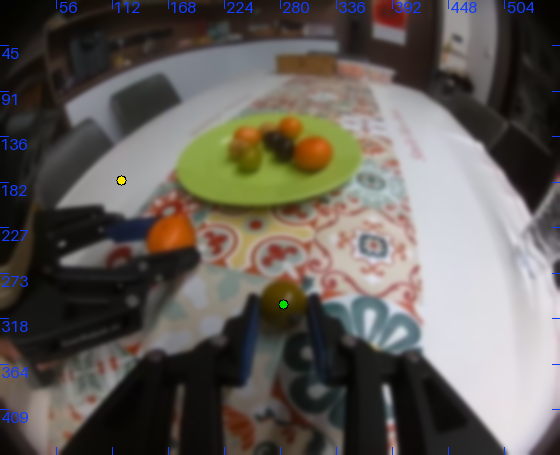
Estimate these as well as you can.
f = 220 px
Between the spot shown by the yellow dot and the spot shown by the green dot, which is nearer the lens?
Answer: spot shown by the green dot
